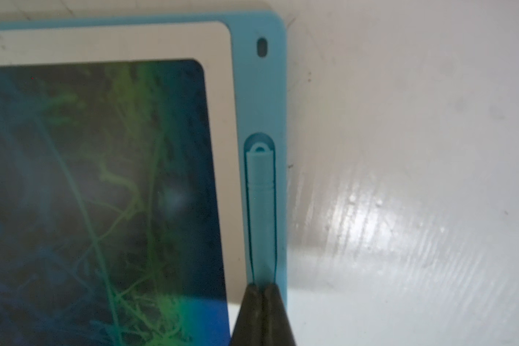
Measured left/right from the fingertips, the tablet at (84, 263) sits 6.7 cm to the left.
